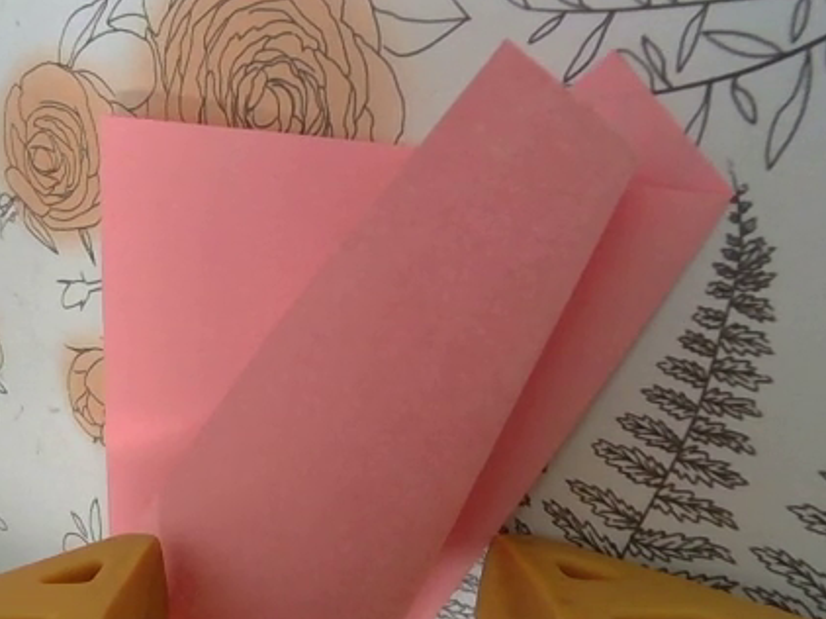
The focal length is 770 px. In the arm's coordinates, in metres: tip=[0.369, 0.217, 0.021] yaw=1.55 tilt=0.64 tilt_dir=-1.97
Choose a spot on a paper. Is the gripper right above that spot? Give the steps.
Paper: pixel (365, 410)
Where the gripper would land: (331, 571)
Offset right in the picture ≈ 0.005 m
Offset up in the picture ≈ 0.022 m
Picture right, in the arm's axes = (cos(yaw), sin(yaw)) = (cos(1.55), sin(1.55)) = (0.021, 1.000)
Picture up, in the arm's axes = (-sin(yaw), cos(yaw)) = (-1.000, 0.021)
Move = offset right × picture right + offset up × picture up = 0.005 × (0.021, 1.000) + 0.022 × (-1.000, 0.021) = (-0.022, 0.005) m
Goal = tip + move = (0.369, 0.217) + (-0.022, 0.005) = (0.347, 0.222) m
Length of the move = √((-0.022)² + 0.005²) = 0.023 m
Lined up (within 0.02 m)? 0.023 ≥ 0.02, so no
